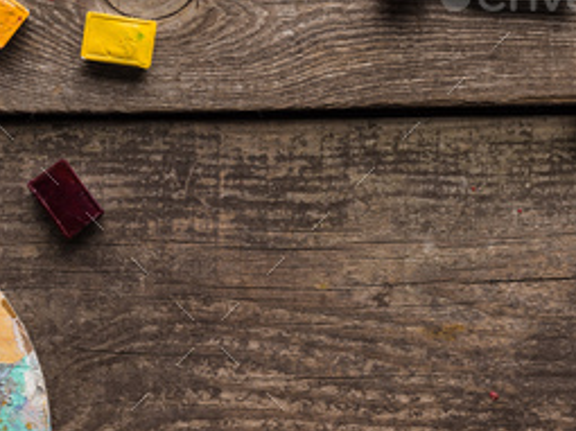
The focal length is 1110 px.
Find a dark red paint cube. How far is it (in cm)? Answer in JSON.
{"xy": [66, 199], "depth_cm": 41.6}
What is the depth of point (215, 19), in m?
0.423
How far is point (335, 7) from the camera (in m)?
0.423
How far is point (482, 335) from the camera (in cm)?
42.3
